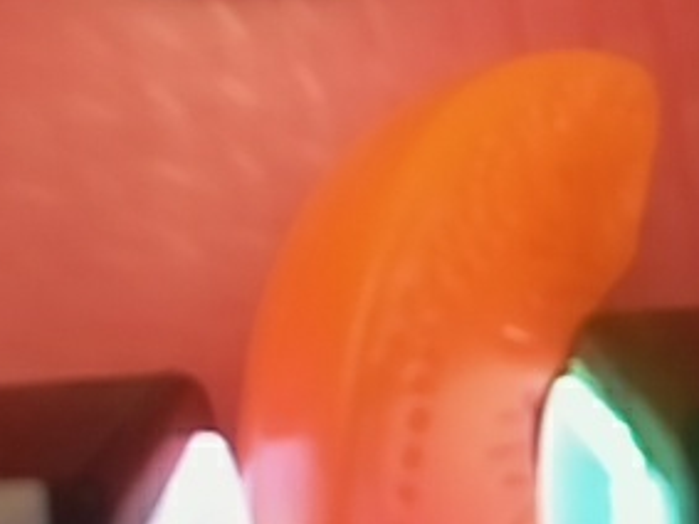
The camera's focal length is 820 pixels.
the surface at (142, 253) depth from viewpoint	95 millimeters
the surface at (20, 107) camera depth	95 millimeters
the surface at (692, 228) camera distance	92 millimeters
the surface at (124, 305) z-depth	96 millimeters
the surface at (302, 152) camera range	94 millimeters
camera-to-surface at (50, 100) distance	95 millimeters
